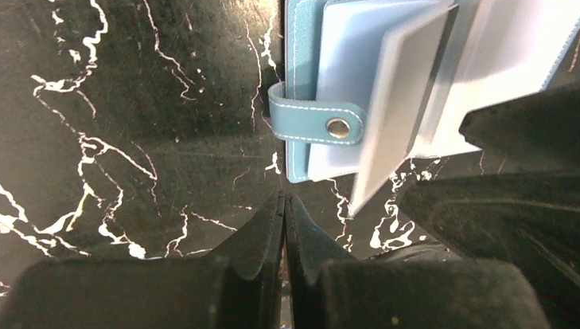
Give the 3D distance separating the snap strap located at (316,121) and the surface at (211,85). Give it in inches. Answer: 1.9
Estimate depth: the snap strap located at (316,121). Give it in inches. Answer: 5.6
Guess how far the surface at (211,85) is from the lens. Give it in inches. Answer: 5.9
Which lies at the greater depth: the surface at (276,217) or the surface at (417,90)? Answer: surface at (417,90)
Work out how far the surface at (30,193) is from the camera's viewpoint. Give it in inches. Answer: 6.4
